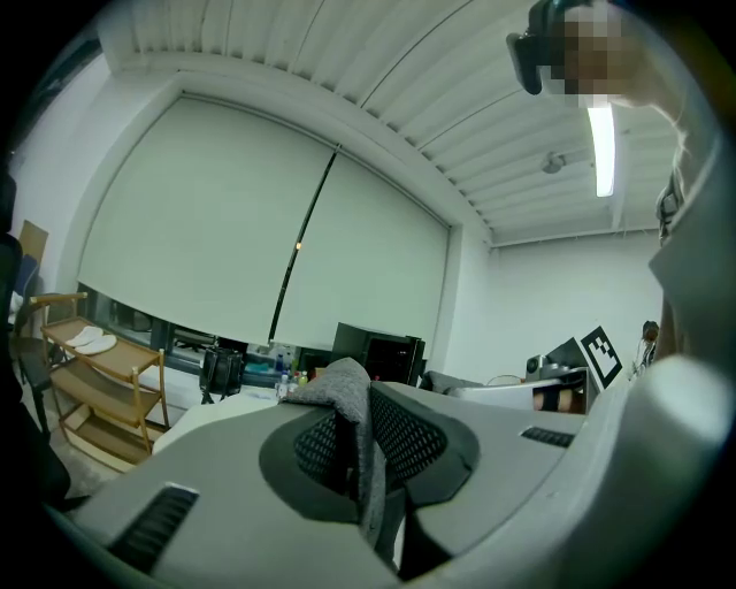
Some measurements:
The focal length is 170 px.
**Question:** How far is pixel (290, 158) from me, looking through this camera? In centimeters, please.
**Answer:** 110.4 cm

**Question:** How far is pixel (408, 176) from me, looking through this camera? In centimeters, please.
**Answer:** 154.8 cm

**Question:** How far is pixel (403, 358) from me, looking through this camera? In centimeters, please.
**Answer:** 100.5 cm

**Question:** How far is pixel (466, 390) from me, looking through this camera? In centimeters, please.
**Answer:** 12.7 cm

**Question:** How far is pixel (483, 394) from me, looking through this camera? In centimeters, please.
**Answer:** 11.8 cm

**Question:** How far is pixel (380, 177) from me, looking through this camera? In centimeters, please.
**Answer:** 156.6 cm

